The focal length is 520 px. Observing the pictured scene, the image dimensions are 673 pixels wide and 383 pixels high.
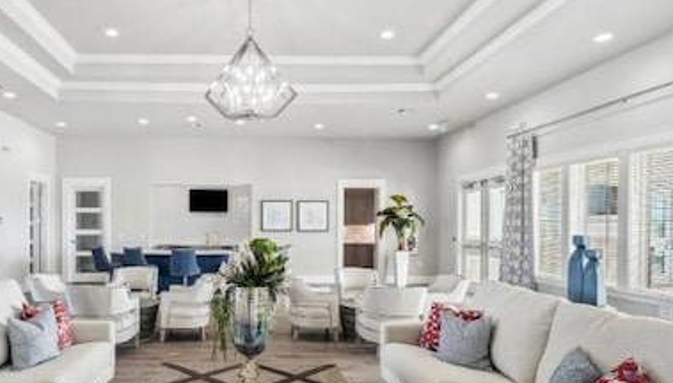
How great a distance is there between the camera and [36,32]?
479 centimetres

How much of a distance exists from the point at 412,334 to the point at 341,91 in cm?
368

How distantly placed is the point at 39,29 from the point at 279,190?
514 centimetres

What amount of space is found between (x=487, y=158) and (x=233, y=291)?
5.83m

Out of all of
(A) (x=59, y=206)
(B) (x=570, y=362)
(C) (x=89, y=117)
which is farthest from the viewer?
(A) (x=59, y=206)

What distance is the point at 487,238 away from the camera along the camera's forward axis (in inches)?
315

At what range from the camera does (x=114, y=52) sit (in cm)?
580

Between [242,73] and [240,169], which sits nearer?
[242,73]

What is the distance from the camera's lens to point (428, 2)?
4896mm

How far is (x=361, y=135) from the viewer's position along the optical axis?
30.4 ft

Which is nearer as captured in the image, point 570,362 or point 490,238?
point 570,362

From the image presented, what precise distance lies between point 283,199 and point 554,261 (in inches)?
182

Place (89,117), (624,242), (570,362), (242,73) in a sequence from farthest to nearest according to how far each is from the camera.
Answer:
(89,117)
(624,242)
(242,73)
(570,362)

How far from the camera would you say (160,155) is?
9.00 metres

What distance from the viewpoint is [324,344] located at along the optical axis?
19.4 ft

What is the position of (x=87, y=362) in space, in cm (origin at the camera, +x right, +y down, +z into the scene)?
(-162, 111, 308)

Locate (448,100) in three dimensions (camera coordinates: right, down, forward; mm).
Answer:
(1327, -1111, 6865)

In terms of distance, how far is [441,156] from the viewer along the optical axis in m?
9.66

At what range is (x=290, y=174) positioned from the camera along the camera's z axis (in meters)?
9.40

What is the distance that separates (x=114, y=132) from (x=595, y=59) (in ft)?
22.2

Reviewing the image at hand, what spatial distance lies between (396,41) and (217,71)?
2082 millimetres

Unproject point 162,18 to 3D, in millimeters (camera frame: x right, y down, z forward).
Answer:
(-1665, -1642, 4849)

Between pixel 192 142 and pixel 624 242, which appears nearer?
pixel 624 242
